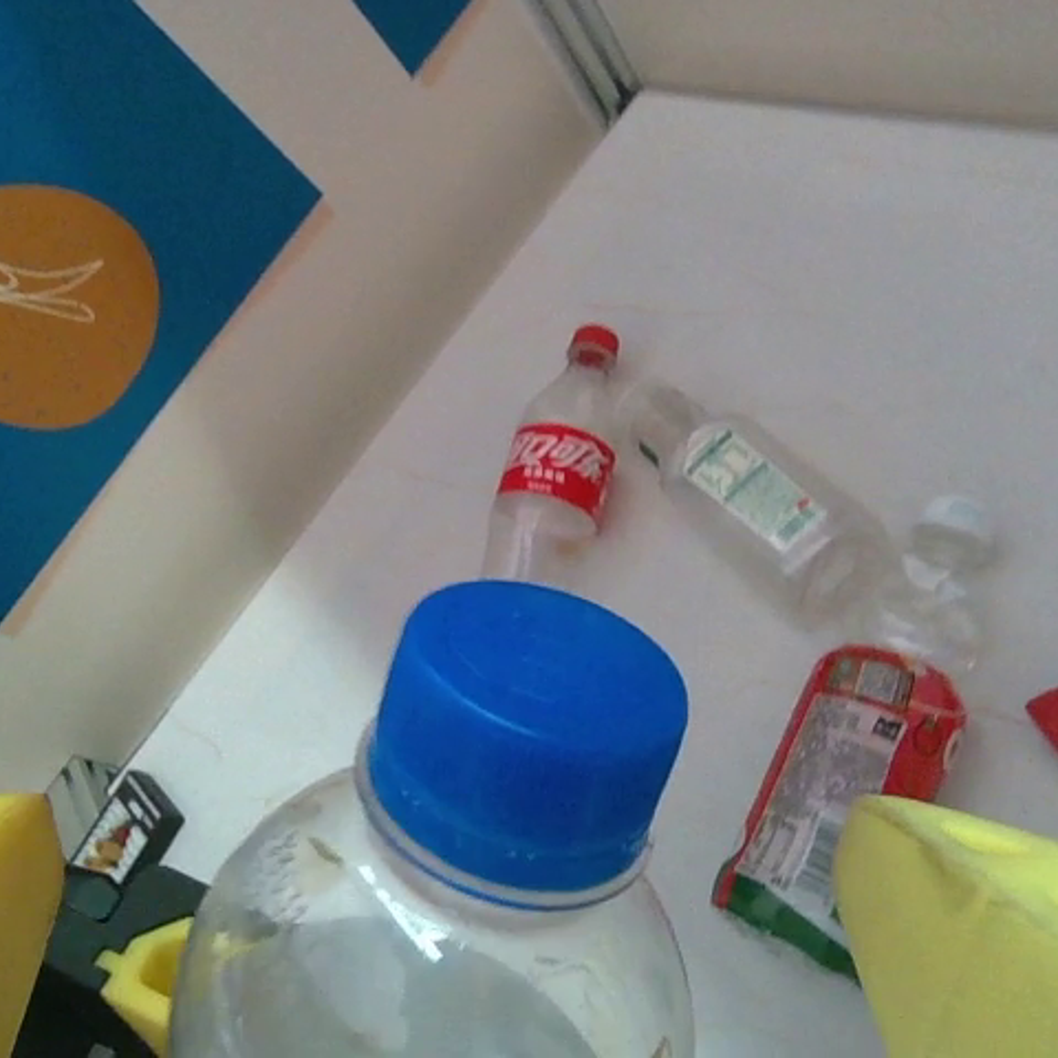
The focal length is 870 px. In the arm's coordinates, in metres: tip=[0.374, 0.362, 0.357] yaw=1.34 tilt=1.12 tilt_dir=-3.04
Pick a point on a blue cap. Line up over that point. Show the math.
Blue cap: pixel (525, 706)
Spot straight below the gripper: (448, 838)
Offset right in the image ≈ 0.017 m
Offset up in the image ≈ 0.007 m
Image right, in the arm's axes = (cos(yaw), sin(yaw)) = (cos(1.34), sin(1.34)) = (0.229, 0.973)
Image up, in the arm's axes = (-sin(yaw), cos(yaw)) = (-0.973, 0.229)
Move = offset right × image right + offset up × image up = 0.017 × (0.229, 0.973) + 0.007 × (-0.973, 0.229) = (-0.003, 0.018) m
New position = tip + move = (0.374, 0.362) + (-0.003, 0.018) = (0.371, 0.380) m
Distance to move = √((-0.003)² + 0.018²) = 0.018 m
Lined up to begin with (within 0.02 m)? 0.018 < 0.02, so yes
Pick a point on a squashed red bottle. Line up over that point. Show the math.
Squashed red bottle: pixel (838, 772)
Spot straight below the gripper: (448, 838)
Offset right in the image ≈ -0.006 m (measured parallel to the ground, though from here the point appears right of the landing spot)
Offset up in the image ≈ 0.075 m
Image right, in the arm's axes = (cos(yaw), sin(yaw)) = (cos(1.34), sin(1.34)) = (0.229, 0.973)
Image up, in the arm's axes = (-sin(yaw), cos(yaw)) = (-0.973, 0.229)
Move = offset right × image right + offset up × image up = -0.006 × (0.229, 0.973) + 0.075 × (-0.973, 0.229) = (-0.074, 0.011) m
New position = tip + move = (0.374, 0.362) + (-0.074, 0.011) = (0.300, 0.373) m
Distance to move = √((-0.074)² + 0.011²) = 0.075 m
Lined up to begin with (within 0.02 m)? 0.075 ≥ 0.02, so no
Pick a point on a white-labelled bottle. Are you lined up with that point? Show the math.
White-labelled bottle: pixel (750, 497)
Spot straight below the gripper: (448, 838)
Offset right in the image ≈ -0.018 m (measured parallel to the ground, though from here the point appears right of the landing spot)
Offset up in the image ≈ 0.207 m
Image right, in the arm's axes = (cos(yaw), sin(yaw)) = (cos(1.34), sin(1.34)) = (0.229, 0.973)
Image up, in the arm's axes = (-sin(yaw), cos(yaw)) = (-0.973, 0.229)
Move = offset right × image right + offset up × image up = -0.018 × (0.229, 0.973) + 0.207 × (-0.973, 0.229) = (-0.206, 0.030) m
New position = tip + move = (0.374, 0.362) + (-0.206, 0.030) = (0.168, 0.392) m
Distance to move = √((-0.206)² + 0.030²) = 0.208 m
Lined up (within 0.02 m)? 0.208 ≥ 0.02, so no
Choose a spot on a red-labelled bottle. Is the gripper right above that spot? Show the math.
Red-labelled bottle: pixel (556, 452)
Spot straight below the gripper: (448, 838)
Offset right in the image ≈ -0.116 m (measured parallel to the ground, though from here the point appears right of the landing spot)
Offset up in the image ≈ 0.275 m
Image right, in the arm's axes = (cos(yaw), sin(yaw)) = (cos(1.34), sin(1.34)) = (0.229, 0.973)
Image up, in the arm's axes = (-sin(yaw), cos(yaw)) = (-0.973, 0.229)
Move = offset right × image right + offset up × image up = -0.116 × (0.229, 0.973) + 0.275 × (-0.973, 0.229) = (-0.294, -0.050) m
New position = tip + move = (0.374, 0.362) + (-0.294, -0.050) = (0.080, 0.312) m
Distance to move = √((-0.294)² + (-0.050)²) = 0.298 m
Lined up (within 0.02 m)? 0.298 ≥ 0.02, so no
